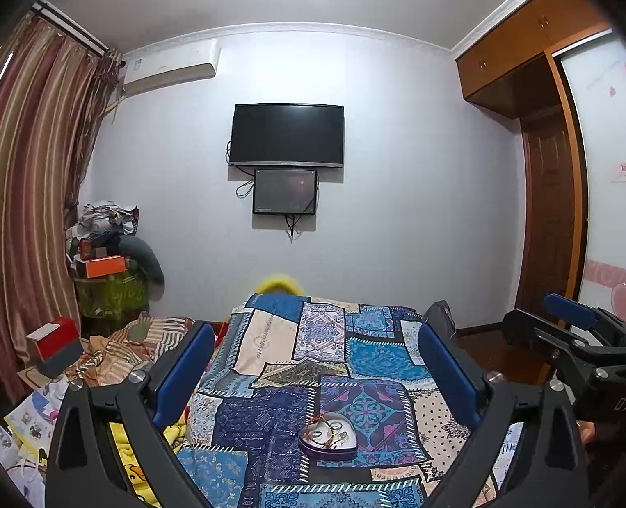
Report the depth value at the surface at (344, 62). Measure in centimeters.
148.8 centimeters
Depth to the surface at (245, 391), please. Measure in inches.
19.9 inches
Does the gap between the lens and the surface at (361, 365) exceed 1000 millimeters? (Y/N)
N
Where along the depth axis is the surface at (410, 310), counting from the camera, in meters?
1.022 meters
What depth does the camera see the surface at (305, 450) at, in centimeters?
32.7 centimeters
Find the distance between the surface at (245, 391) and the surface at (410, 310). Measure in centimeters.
77.9 centimeters
